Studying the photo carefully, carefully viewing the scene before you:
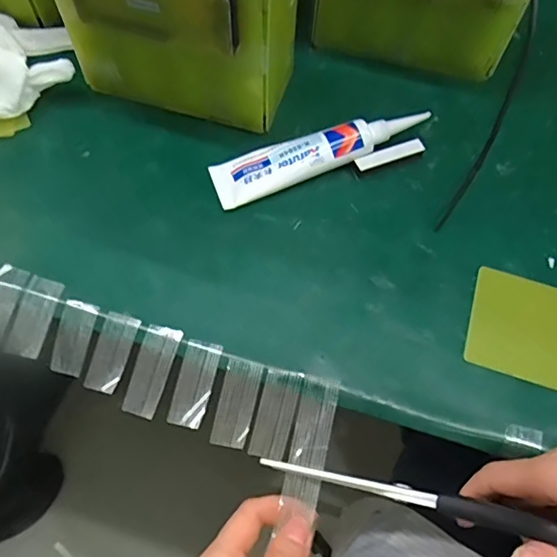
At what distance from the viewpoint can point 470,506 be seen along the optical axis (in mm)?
242

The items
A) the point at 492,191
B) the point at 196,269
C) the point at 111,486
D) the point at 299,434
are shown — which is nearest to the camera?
the point at 299,434

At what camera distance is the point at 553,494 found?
0.234 metres

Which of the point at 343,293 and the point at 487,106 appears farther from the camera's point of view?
the point at 487,106

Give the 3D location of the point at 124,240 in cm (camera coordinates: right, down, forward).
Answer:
(-9.8, -2.4, 33.1)

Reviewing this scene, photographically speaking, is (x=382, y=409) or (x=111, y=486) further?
(x=111, y=486)

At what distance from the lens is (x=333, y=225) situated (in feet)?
1.116

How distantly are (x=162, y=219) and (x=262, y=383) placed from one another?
126mm

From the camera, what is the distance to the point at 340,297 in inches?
12.52

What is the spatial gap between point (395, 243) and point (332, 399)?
111 millimetres

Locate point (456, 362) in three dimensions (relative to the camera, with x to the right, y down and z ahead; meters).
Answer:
(0.105, 0.049, 0.305)

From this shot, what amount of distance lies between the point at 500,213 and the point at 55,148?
308mm

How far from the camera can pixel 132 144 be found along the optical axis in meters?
0.359

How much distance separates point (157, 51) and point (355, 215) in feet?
0.536

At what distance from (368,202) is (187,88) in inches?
5.71

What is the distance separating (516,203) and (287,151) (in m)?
0.161

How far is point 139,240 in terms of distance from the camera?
1.087 feet

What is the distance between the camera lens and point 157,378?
29.8cm

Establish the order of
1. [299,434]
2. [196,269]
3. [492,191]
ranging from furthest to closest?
[492,191] > [196,269] > [299,434]

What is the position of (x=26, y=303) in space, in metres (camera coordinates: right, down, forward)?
(-0.148, 0.015, 0.306)

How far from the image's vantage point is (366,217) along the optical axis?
343 mm

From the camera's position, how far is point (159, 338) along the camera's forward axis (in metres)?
0.300

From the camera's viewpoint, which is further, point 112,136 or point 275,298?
point 112,136
